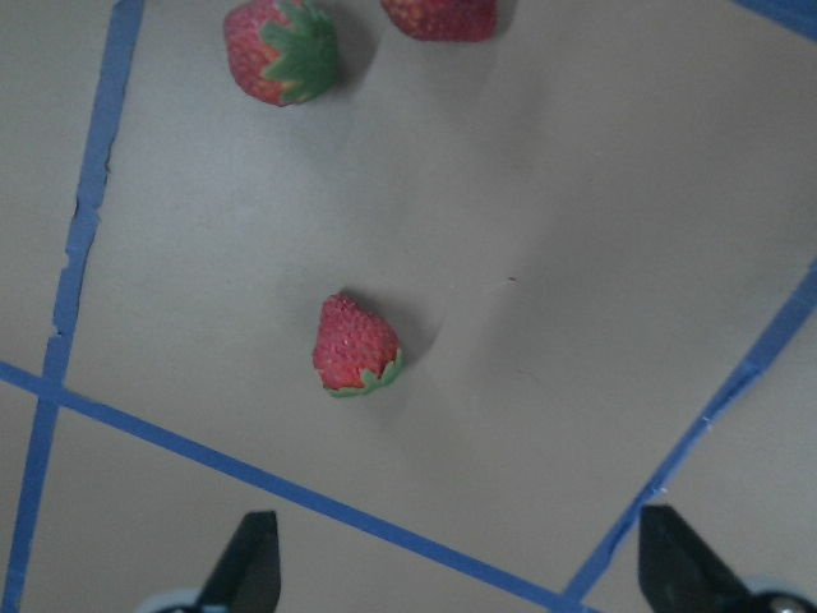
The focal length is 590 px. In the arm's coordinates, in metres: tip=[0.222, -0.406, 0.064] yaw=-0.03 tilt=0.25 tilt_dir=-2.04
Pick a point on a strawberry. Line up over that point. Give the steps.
Strawberry: pixel (282, 41)
Spot straight below the gripper: (463, 395)
Offset right in the picture ≈ -0.050 m
Offset up in the picture ≈ 0.124 m
Picture right, in the arm's axes = (cos(yaw), sin(yaw)) = (cos(-0.03), sin(-0.03)) = (1.000, -0.030)
Picture up, in the arm's axes = (-sin(yaw), cos(yaw)) = (0.030, 1.000)
Move = offset right × picture right + offset up × picture up = -0.050 × (1.000, -0.030) + 0.124 × (0.030, 1.000) = (-0.046, 0.126) m
Target = tip + move = (0.222, -0.406) + (-0.046, 0.126) = (0.176, -0.280) m
Length of the move = √((-0.046)² + 0.126²) = 0.134 m
Lined up before moving (within 0.02 m)? 0.134 ≥ 0.02, so no
